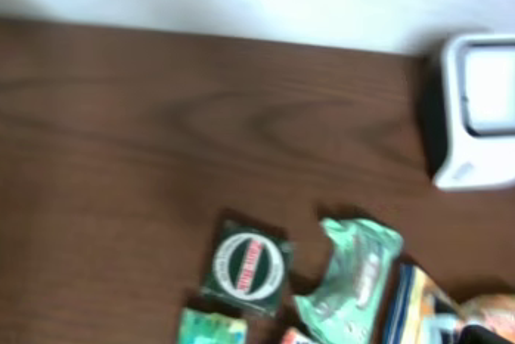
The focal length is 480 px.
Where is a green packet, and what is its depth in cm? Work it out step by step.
Position in the image: (340, 307)
Edges: (323, 343), (366, 220)
Size in the image = √((366 - 323)² + (343 - 220)²) = 130 px
Actual size ≈ 10.6 cm
Depth = focal length · actual size / size in the image = 480 · 10.6 / 130 = 39.1 cm
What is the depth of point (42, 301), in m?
0.40
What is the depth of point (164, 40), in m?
0.50
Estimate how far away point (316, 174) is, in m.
0.45
